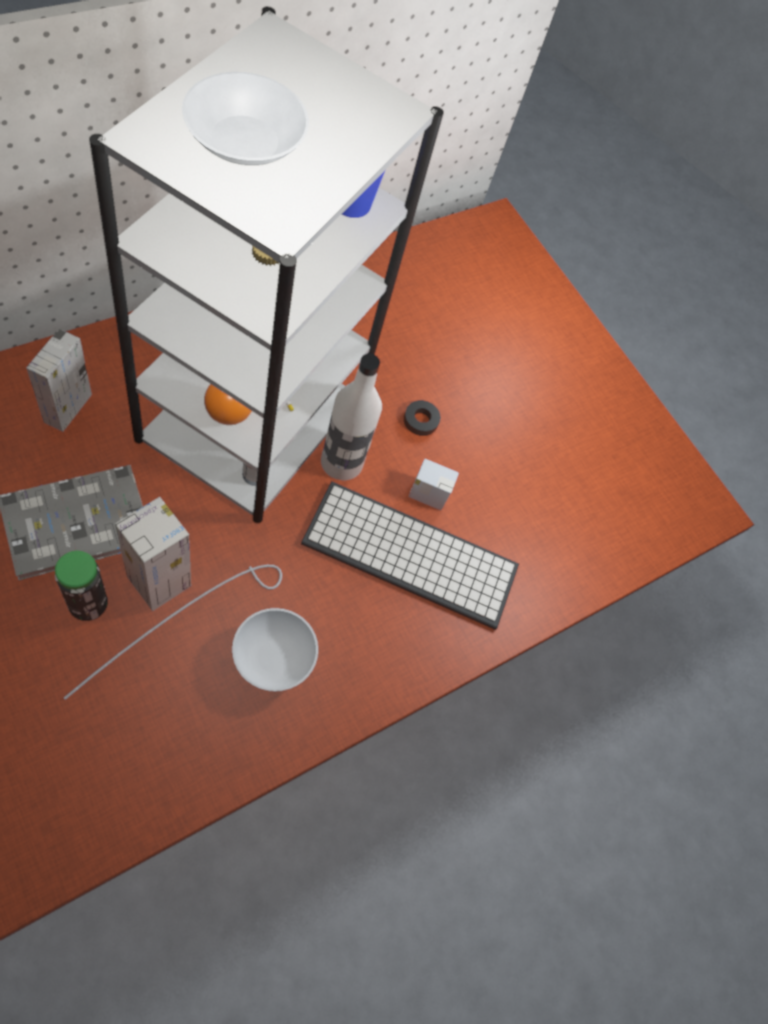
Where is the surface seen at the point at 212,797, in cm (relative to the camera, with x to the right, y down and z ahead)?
(-24.8, 41.4, 123.9)

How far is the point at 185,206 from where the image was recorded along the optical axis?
1101mm

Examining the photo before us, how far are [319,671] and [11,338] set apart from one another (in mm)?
860

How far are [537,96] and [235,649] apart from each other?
255.5 cm

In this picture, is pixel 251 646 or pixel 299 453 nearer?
pixel 251 646

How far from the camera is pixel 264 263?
108.1cm

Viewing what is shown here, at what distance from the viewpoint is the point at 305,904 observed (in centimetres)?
176.4

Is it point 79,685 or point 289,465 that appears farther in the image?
point 289,465

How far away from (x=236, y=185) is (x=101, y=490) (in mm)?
643

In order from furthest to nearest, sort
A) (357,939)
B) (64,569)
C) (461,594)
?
(357,939), (461,594), (64,569)

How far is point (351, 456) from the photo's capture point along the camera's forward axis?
56.49 inches

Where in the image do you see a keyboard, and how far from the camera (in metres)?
[411, 555], 1.453 metres

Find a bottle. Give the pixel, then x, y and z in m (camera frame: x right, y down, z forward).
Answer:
(352, 423), at (-0.050, -0.139, 1.344)

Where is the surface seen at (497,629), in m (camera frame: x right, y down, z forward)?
(0.191, 0.197, 1.437)

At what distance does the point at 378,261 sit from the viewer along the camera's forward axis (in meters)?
1.750

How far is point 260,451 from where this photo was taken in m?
1.236

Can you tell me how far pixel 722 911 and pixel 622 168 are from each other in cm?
233.6

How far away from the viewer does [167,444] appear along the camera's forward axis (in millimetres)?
1463

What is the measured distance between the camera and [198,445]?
4.832ft
